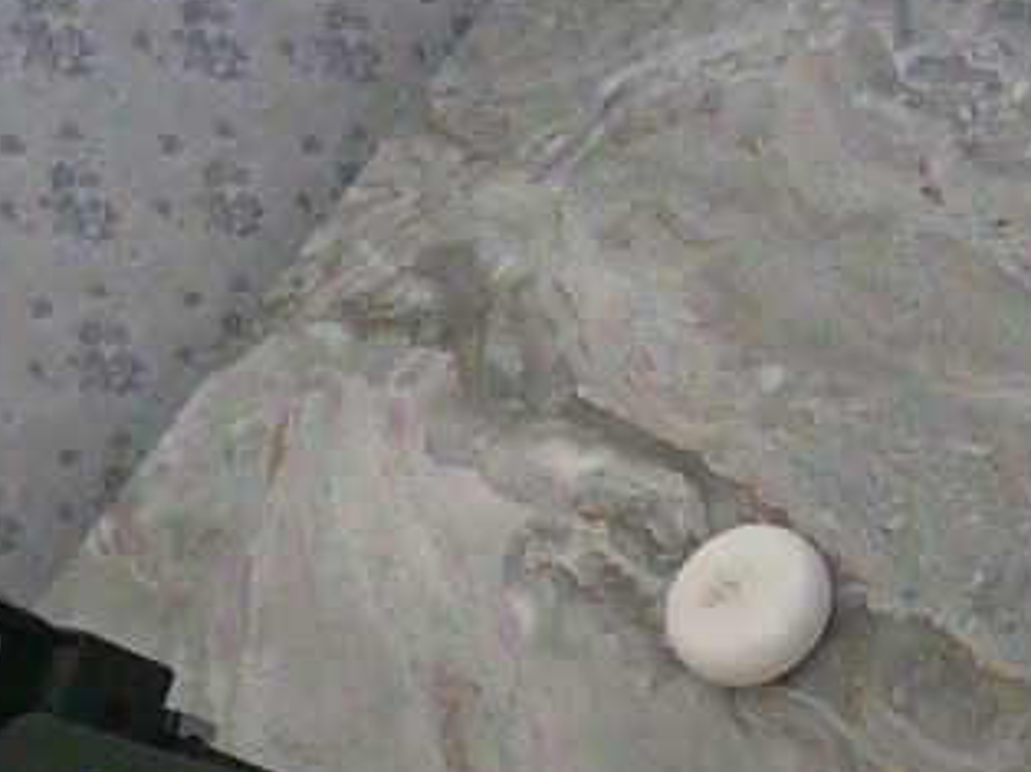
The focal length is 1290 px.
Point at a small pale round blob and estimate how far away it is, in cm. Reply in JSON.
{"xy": [750, 602], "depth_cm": 36.3}
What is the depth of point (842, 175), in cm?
46.3
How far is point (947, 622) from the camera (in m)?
0.344
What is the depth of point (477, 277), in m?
0.584
